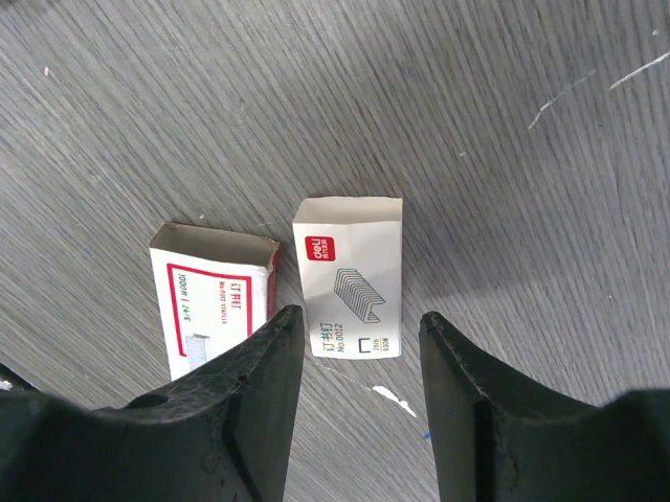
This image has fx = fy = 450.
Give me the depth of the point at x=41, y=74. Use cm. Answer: ~13.0 cm
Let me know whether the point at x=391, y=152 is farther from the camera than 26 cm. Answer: no
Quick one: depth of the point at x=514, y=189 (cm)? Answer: ~13.1 cm
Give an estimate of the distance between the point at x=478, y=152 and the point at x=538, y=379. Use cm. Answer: ~10.2 cm
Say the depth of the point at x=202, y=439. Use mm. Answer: ~58 mm
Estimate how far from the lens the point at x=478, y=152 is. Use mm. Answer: ~126 mm
